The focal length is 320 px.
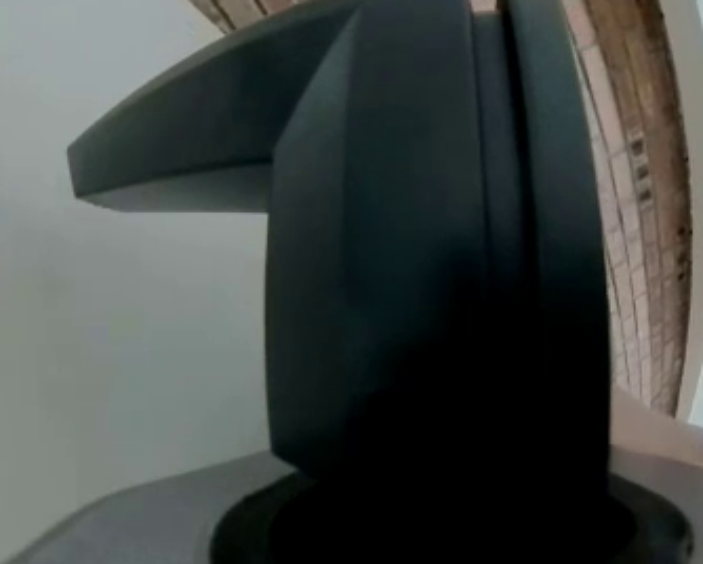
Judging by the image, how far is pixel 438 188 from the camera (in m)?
0.074

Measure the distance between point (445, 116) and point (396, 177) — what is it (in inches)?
0.81

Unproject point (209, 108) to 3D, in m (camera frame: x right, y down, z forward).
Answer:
(-0.058, -0.066, 0.117)

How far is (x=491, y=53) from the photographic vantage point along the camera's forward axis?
74 mm

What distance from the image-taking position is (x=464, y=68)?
7.1 centimetres

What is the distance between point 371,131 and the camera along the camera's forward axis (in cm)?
8.2

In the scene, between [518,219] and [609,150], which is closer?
[518,219]

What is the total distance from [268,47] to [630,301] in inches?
41.27

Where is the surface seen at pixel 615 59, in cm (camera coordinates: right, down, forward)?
(48.5, -45.1, 39.5)

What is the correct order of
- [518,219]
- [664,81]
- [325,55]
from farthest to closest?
[664,81], [325,55], [518,219]

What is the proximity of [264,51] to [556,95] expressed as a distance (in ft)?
0.334

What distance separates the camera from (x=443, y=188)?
0.073m

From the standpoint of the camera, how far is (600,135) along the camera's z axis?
48.2cm

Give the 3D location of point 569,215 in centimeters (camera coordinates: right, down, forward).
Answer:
(5.1, -1.6, 6.2)

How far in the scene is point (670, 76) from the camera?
37.3 centimetres

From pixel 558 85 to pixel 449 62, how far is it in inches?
1.22

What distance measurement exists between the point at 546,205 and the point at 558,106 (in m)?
0.029

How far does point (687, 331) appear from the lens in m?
0.745

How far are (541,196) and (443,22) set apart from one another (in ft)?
0.199

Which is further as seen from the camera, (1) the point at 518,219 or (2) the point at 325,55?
(2) the point at 325,55

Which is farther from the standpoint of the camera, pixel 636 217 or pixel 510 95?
pixel 636 217

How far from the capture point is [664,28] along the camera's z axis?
31.8cm

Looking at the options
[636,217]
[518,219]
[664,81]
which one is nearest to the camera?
[518,219]
